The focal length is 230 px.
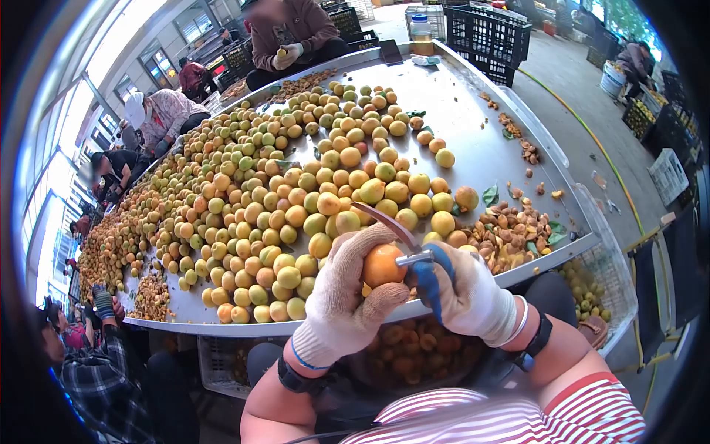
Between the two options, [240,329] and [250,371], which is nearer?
[250,371]

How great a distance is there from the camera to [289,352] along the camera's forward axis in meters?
0.218

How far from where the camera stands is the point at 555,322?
7.11 inches

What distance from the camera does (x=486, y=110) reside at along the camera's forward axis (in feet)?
1.830

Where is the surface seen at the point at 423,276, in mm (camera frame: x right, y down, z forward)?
(46, 43, 176)

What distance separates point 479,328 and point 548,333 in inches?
4.19

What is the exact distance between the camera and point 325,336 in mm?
191

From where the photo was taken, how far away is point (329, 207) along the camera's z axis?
1.403 feet

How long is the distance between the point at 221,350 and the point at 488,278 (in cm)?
87.3

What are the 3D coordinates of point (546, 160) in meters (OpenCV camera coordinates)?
(0.428, -0.150, 0.399)

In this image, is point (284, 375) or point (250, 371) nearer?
point (284, 375)

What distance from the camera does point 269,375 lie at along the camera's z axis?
232 mm

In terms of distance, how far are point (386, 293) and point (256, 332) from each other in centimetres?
32.5

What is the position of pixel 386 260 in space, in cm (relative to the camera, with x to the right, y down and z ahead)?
(1.7, 3.2, 19.4)

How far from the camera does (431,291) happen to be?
180mm

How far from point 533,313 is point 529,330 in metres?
0.020

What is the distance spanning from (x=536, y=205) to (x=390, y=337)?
0.469 meters

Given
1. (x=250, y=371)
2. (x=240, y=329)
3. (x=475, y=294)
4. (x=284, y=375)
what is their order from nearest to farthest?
(x=475, y=294)
(x=284, y=375)
(x=250, y=371)
(x=240, y=329)

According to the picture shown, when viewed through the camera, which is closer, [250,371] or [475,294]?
[475,294]

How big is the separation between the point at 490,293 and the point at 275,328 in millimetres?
352

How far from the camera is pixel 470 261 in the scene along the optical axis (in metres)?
0.185

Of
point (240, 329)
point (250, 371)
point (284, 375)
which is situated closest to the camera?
point (284, 375)

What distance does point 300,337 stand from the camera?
21.6 cm
